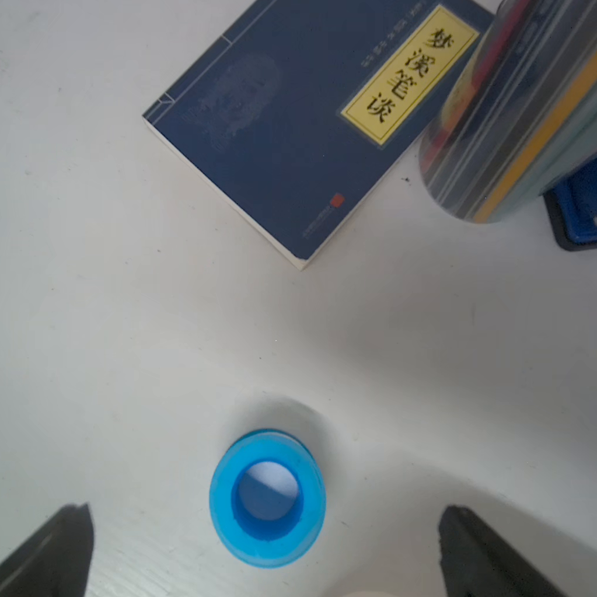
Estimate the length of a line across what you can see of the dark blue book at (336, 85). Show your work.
Actual span ≈ 12.9 cm
Edges: (251, 4), (405, 150)
Apparent span = √((405 - 251)² + (150 - 4)²) = 212 px
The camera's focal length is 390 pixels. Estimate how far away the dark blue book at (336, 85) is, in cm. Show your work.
Distance = focal length × actual span / apparent span = 390 × 12.9 / 212 = 23.7 cm
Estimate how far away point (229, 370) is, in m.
0.21
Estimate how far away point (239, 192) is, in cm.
22.2
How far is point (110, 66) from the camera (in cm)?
25.1
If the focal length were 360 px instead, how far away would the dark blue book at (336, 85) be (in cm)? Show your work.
Distance = focal length × actual span / apparent span = 360 × 12.9 / 212 = 21.9 cm
